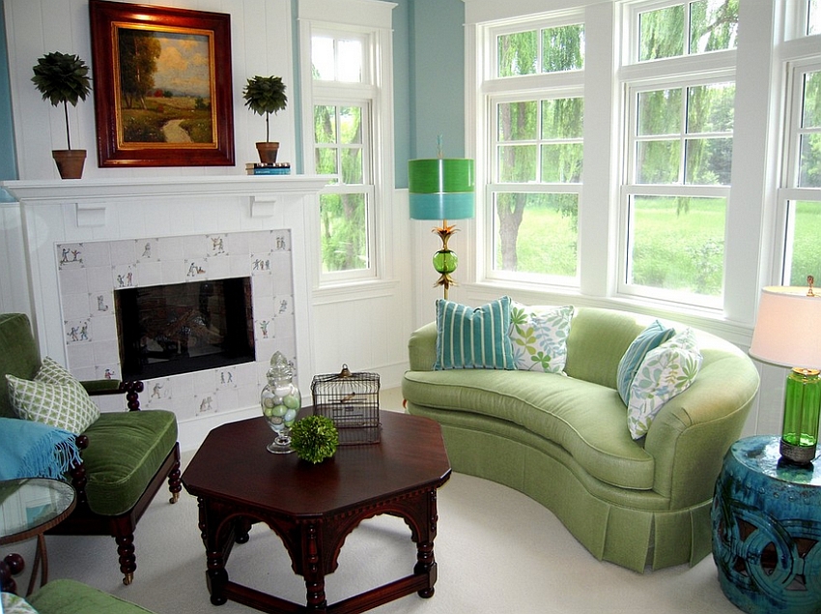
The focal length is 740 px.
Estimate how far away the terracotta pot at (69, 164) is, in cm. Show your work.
Opposite edges: (51, 154), (87, 154)
Physical span ≈ 18.6 cm
Span in pixels = 87 − 51 = 36 px
Distance = focal length × physical span / span in pixels = 740 × 18.6 / 36 = 382.3 cm
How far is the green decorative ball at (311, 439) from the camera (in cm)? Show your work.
Opposite edges: (315, 415), (315, 464)
Physical span ≈ 19.7 cm
Span in pixels = 464 − 415 = 49 px
Distance = focal length × physical span / span in pixels = 740 × 19.7 / 49 = 297.5 cm
